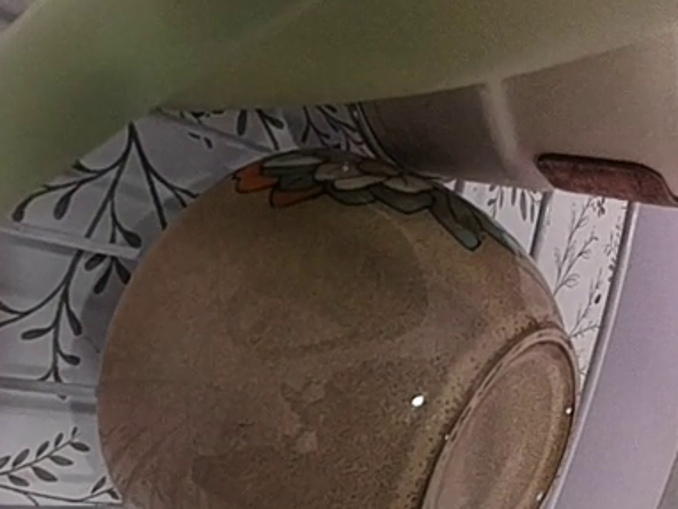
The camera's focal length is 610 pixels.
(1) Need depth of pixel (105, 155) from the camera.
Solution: From where the picture was taken, pixel (105, 155) is about 136 millimeters away.
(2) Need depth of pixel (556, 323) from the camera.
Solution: From where the picture was taken, pixel (556, 323) is about 115 millimeters away.
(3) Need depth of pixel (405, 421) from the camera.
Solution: From where the picture was taken, pixel (405, 421) is about 92 millimeters away.
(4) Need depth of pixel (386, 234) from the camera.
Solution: From where the picture was taken, pixel (386, 234) is about 103 millimeters away.
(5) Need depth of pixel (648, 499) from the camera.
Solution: From where the picture was taken, pixel (648, 499) is about 346 millimeters away.
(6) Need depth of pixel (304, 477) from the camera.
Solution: From where the picture was taken, pixel (304, 477) is about 92 millimeters away.
